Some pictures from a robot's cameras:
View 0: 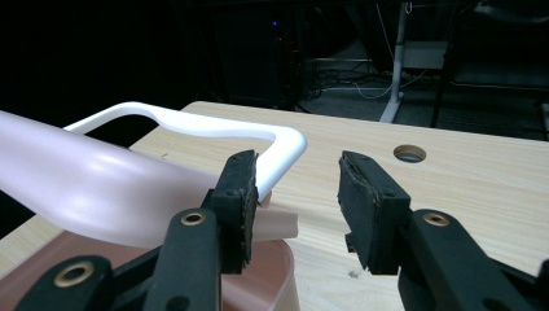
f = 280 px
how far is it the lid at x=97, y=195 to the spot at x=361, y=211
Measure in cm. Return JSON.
{"answer_cm": 8.8}
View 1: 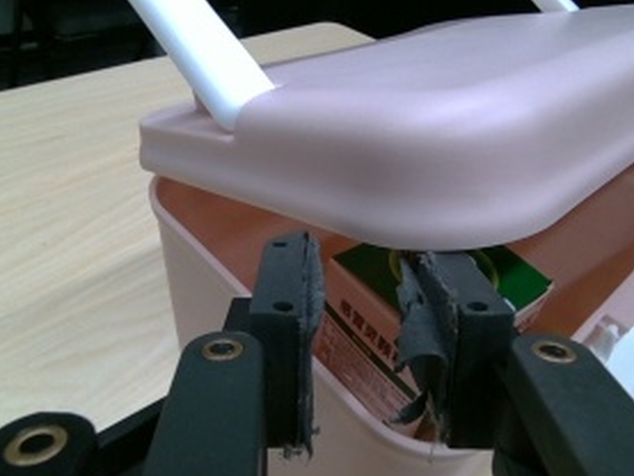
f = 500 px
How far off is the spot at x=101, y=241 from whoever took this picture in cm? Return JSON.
{"answer_cm": 35.0}
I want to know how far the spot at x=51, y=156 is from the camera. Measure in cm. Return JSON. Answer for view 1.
{"answer_cm": 42.1}
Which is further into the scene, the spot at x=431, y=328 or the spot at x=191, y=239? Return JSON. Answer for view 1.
{"answer": "spot at x=191, y=239"}
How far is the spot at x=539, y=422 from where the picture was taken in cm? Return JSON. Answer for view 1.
{"answer_cm": 6.0}
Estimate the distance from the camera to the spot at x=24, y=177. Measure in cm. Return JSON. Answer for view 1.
{"answer_cm": 39.6}
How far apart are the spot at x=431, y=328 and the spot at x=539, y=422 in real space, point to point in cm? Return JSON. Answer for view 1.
{"answer_cm": 2.6}
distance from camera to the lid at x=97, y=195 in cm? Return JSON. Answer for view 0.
{"answer_cm": 9.7}
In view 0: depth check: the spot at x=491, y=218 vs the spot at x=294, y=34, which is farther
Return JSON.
{"answer": "spot at x=294, y=34"}
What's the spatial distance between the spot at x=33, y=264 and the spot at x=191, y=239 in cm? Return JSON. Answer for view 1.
{"answer_cm": 20.7}
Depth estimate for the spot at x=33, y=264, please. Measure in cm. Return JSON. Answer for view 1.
{"answer_cm": 32.7}
